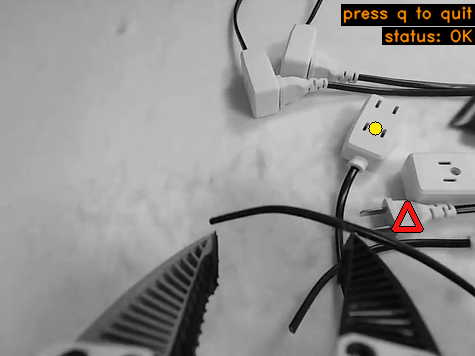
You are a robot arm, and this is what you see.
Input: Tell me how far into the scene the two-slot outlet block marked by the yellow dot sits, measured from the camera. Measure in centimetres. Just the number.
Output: 22.2
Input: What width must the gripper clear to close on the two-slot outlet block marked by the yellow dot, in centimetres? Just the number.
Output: 2.8
